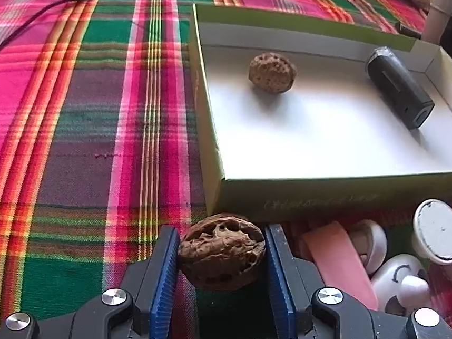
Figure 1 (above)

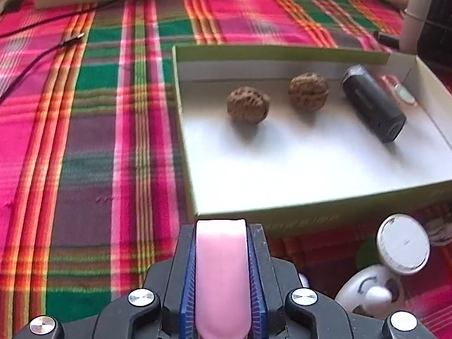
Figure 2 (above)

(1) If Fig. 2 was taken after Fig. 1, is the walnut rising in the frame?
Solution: yes
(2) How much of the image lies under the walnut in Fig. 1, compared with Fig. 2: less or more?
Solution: less
